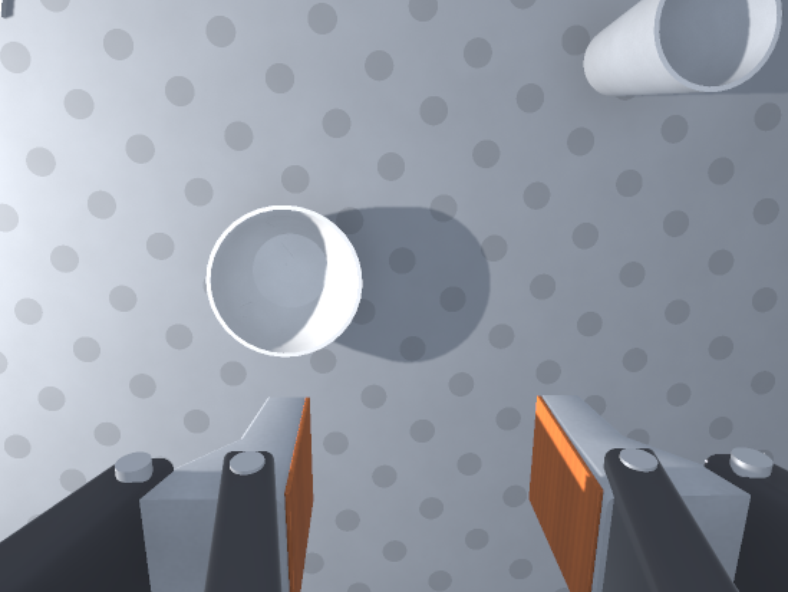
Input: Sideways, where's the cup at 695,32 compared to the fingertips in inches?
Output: right: 8.3
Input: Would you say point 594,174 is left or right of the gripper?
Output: right
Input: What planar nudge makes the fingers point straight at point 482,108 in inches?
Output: right: 3.2, up: 2.9
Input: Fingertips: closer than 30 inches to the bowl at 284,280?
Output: Yes
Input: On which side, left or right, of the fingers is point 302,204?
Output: left
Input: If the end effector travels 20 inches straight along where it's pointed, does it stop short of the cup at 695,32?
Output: No
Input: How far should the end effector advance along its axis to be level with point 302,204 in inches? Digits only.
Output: 13.2
